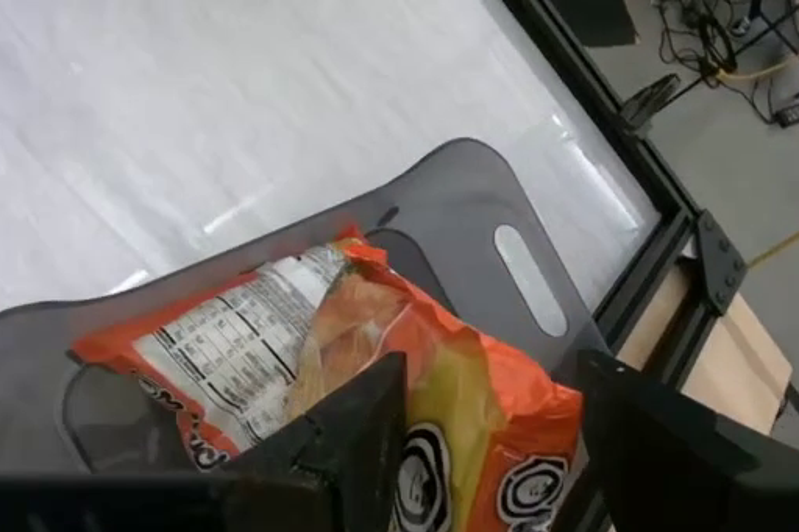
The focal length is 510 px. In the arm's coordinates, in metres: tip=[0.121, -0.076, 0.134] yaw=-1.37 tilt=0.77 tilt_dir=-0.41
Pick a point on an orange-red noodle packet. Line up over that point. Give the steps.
Orange-red noodle packet: pixel (406, 375)
Where the gripper would land: (310, 390)
Offset right in the picture ~ -0.021 m (as if seen from straight overhead; perspective puts the point's pixel right of the landing spot)
Offset up in the picture ~ -0.003 m
Picture right, in the arm's axes = (cos(yaw), sin(yaw)) = (cos(-1.37), sin(-1.37)) = (0.199, -0.980)
Picture up, in the arm's axes = (-sin(yaw), cos(yaw)) = (0.980, 0.199)
Move = offset right * picture right + offset up * picture up = -0.021 * (0.199, -0.980) + (-0.003) * (0.980, 0.199) = (-0.007, 0.020) m
Target = tip + move = (0.121, -0.076) + (-0.007, 0.020) = (0.114, -0.056) m
Distance to move = sqrt((-0.007)**2 + 0.020**2) = 0.021 m
Lined up before moving (within 0.02 m)? 0.021 >= 0.02, so no
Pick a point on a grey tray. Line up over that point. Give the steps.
Grey tray: pixel (470, 203)
Where the gripper would land: (310, 390)
Offset right in the picture ~ 0.091 m
Offset up in the picture ~ 0.113 m
Picture right, in the arm's axes = (cos(yaw), sin(yaw)) = (cos(-1.37), sin(-1.37)) = (0.199, -0.980)
Picture up, in the arm's axes = (-sin(yaw), cos(yaw)) = (0.980, 0.199)
Move = offset right * picture right + offset up * picture up = 0.091 * (0.199, -0.980) + 0.113 * (0.980, 0.199) = (0.129, -0.067) m
Target = tip + move = (0.121, -0.076) + (0.129, -0.067) = (0.250, -0.143) m
Distance to move = sqrt(0.129**2 + (-0.067)**2) = 0.145 m
Lined up before moving (within 0.02 m)? 0.145 >= 0.02, so no
